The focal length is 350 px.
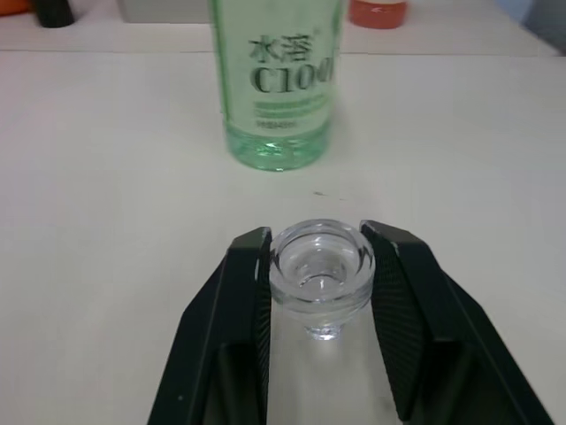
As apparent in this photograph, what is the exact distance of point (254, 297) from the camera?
6.5 cm

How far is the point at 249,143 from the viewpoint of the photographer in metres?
0.192

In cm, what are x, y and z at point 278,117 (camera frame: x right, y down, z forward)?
(-0.3, -4.6, 17.7)

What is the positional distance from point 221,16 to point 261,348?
0.454ft

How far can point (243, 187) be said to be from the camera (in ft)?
0.611

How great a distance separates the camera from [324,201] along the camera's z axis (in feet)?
0.585

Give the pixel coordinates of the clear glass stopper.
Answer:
(318, 270)

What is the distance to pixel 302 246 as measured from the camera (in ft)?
0.311

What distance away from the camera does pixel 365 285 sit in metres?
0.081

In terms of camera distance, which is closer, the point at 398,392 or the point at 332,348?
the point at 398,392

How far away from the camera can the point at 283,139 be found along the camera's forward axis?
0.608ft

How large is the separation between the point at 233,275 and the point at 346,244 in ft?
0.112

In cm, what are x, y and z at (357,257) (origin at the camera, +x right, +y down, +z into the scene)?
(1.9, 1.2, 8.8)

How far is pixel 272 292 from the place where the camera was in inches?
3.36

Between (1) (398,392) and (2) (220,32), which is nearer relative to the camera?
(1) (398,392)

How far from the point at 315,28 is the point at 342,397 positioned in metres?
0.141

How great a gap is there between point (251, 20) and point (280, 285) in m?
0.118

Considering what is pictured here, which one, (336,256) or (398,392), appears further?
(336,256)
